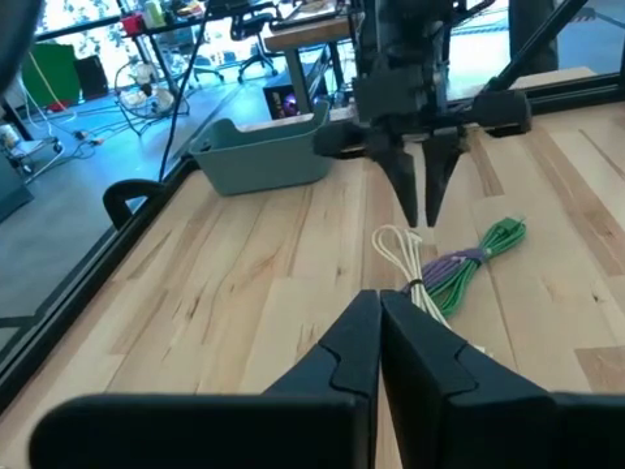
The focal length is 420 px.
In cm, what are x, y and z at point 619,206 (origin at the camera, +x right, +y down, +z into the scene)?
(32.4, -3.0, 42.1)

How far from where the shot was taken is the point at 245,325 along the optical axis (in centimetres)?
42.2

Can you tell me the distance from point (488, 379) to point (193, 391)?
35.5cm

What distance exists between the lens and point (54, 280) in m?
2.461

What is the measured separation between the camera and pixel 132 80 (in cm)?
469.0

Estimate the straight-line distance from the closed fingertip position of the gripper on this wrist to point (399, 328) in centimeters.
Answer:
2.7

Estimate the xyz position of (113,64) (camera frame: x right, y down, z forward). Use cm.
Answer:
(-212.4, -182.6, 467.8)

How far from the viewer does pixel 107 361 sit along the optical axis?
16.98 inches

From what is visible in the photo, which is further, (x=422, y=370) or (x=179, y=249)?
(x=179, y=249)

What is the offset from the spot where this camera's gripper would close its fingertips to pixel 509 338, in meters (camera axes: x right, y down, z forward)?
(0.142, 0.064, 0.221)

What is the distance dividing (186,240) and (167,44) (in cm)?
467.0

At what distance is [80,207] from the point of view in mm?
3278

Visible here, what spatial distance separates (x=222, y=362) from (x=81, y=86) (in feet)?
17.477

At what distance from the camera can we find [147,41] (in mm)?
4497

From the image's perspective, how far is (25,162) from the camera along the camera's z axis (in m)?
4.061

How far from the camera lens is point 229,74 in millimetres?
4870

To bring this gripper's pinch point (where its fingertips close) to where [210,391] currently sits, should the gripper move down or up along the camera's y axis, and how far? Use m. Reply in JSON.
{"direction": "down", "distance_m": 0.114}

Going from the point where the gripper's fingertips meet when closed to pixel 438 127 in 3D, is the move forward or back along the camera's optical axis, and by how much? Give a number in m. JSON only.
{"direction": "forward", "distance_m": 0.237}

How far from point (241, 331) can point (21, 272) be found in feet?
9.193

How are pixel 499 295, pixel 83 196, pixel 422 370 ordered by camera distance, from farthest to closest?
pixel 83 196
pixel 499 295
pixel 422 370

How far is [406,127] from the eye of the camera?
0.346 metres

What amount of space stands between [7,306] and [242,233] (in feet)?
7.859

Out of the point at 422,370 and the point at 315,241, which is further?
the point at 315,241

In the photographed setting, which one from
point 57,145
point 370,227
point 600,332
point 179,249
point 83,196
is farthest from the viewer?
point 57,145

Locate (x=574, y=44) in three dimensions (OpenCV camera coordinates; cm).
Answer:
(202.6, -146.3, 310.6)

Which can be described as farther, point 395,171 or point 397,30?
point 395,171

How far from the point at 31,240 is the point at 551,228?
3.366 m
